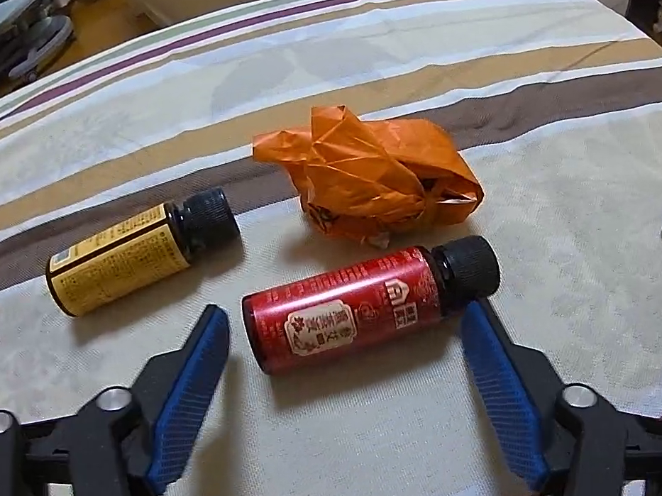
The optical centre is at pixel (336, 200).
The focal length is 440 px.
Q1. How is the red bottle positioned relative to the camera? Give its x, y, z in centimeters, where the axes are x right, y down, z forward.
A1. -0.4, 2.9, 10.9

